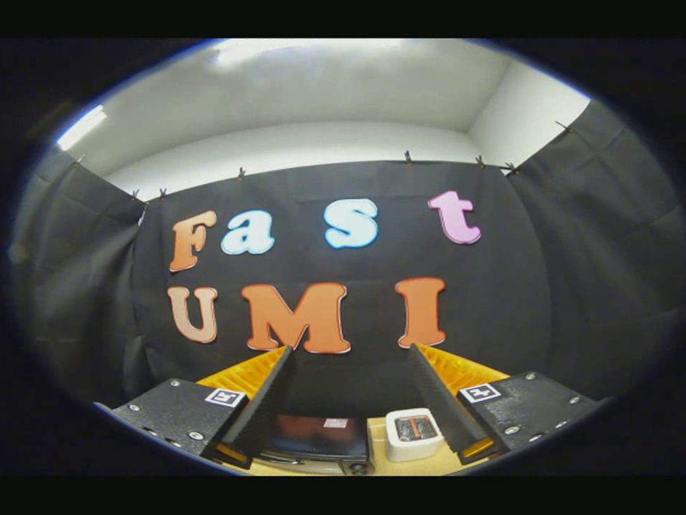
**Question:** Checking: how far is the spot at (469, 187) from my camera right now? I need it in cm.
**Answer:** 75.3 centimetres

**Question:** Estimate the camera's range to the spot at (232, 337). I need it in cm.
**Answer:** 64.9 centimetres

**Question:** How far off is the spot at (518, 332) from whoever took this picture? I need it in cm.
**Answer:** 60.3 centimetres

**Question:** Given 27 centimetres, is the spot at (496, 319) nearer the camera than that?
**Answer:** No

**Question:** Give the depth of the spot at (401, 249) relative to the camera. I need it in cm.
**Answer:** 68.1 centimetres

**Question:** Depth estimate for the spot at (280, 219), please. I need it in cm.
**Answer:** 73.4 centimetres

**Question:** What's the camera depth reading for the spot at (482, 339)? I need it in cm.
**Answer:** 60.3 centimetres

